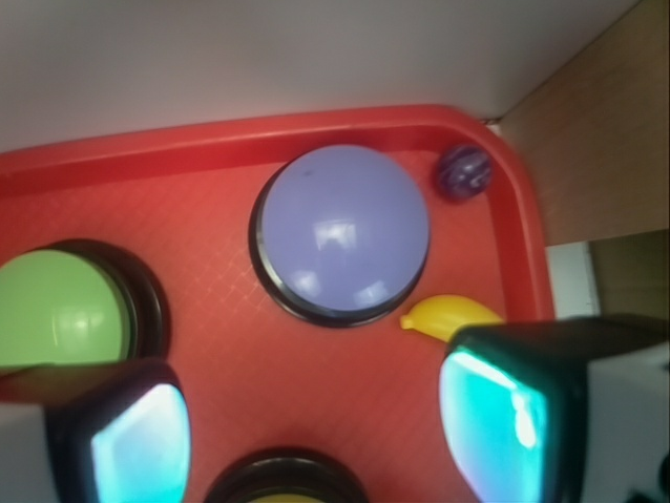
The spot at (x=578, y=83) sits 0.145 m from the camera.
The spot at (x=270, y=353) sits 0.166 m from the camera.
The spot at (x=390, y=190) sits 0.141 m from the camera.
The spot at (x=98, y=133) sits 0.155 m from the camera.
The spot at (x=375, y=68) sits 0.144 m from the camera.
